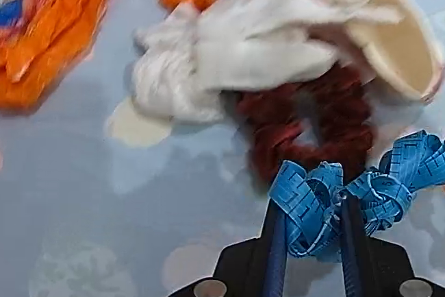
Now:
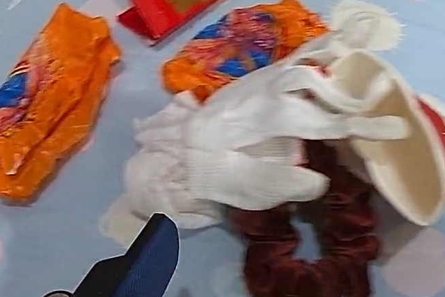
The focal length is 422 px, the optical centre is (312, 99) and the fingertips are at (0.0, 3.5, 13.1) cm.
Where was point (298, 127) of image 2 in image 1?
[304, 15]
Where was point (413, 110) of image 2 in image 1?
[405, 2]
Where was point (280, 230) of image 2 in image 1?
[285, 117]
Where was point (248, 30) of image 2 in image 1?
out of view
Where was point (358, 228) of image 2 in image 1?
[356, 114]
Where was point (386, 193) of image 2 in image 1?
[384, 71]
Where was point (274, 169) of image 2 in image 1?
[285, 47]
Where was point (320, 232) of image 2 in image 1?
[320, 122]
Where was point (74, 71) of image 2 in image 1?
out of view
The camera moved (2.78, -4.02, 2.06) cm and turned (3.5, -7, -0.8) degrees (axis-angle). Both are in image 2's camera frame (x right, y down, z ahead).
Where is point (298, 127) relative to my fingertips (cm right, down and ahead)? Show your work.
Same point in image 1: (304, 15)
Lens distortion: small
With the camera's turn undone = (304, 15) rotated by (-3.5, 7, 0.8) degrees = (357, 41)
Parallax in y = 41 − 127 = -86 px
Pixels from centre = 41 − 99 = -58 px
Depth = (focal length × move down − pixels from centre × move ahead) / parallax = (422 × (-4.02) − (-58) × 2.06) / (-86) = (-1696.44 − (-119.48)) / (-86) = -1576.96 / (-86) = 18.3 cm
Right of the camera = (x − centre x) × depth / focal length = (298 − 312) × 18.3 / 422 = -0.6 cm
Down from the camera = (y − centre y) × depth / focal length = (127 − 99) × 18.3 / 422 = 1.2 cm
From the fingertips = (right, down, depth) − fingertips = (-0.6, 1.2, 18.3) − (0.0, 3.5, 13.1) = (-0.6, -2.3, 5.2) cm
Would the fingertips close on that exact spot? no
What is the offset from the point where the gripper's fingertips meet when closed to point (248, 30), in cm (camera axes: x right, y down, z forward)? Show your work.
Same point in image 1: out of view, so can't triangulate
Depth ≈ 29.3 cm
Right of the camera = (x − centre x) × depth / focal length = (248 − 312) × 29.3 / 422 = -4.4 cm
Down from the camera = (y − centre y) × depth / focal length = (30 − 99) × 29.3 / 422 = -4.8 cm
From the fingertips = (right, down, depth) − fingertips = (-4.4, -4.8, 29.3) − (0.0, 3.5, 13.1) = (-4.4, -8.3, 16.2) cm
Would the fingertips close on that exact spot? no
